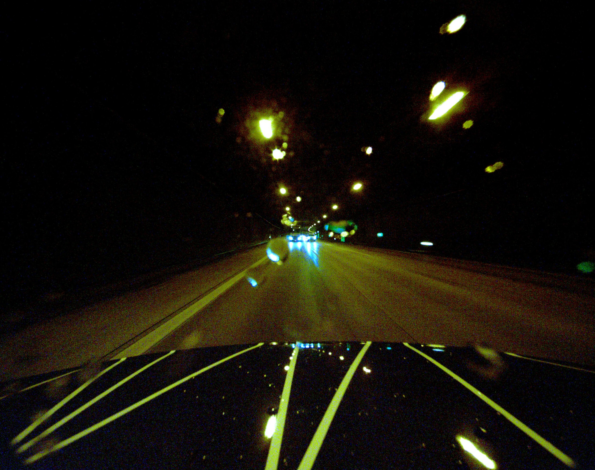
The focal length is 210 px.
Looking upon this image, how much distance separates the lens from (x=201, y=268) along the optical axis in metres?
10.6

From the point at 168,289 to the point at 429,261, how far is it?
12.8m

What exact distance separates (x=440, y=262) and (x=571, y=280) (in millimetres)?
4766

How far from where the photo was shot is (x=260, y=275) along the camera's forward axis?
8.65 meters

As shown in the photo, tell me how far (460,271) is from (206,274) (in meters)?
10.9

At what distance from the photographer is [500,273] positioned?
787 cm

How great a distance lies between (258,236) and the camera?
3145 cm

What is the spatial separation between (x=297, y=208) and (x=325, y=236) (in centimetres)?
4811

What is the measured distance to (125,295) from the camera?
5988 millimetres

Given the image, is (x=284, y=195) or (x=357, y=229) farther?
(x=357, y=229)

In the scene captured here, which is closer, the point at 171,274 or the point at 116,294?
the point at 116,294

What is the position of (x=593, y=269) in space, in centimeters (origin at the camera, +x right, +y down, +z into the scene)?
(1012, 110, 719)

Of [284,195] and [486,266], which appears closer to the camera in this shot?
[486,266]

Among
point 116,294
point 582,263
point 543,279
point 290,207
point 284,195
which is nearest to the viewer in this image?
point 116,294

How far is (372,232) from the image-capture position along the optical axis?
93.1 ft

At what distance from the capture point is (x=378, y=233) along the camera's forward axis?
86.5 feet

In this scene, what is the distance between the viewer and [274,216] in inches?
1692

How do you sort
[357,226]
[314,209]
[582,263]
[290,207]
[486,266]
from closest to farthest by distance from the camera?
[582,263], [486,266], [290,207], [314,209], [357,226]

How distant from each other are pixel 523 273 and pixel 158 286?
13327mm

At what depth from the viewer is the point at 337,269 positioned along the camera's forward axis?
9533mm

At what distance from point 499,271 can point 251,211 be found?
22.6m

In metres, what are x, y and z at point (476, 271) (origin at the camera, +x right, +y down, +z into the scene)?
(7.17, 1.39, 8.42)

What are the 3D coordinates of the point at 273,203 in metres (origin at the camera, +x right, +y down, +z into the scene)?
(-3.36, -4.45, 27.46)
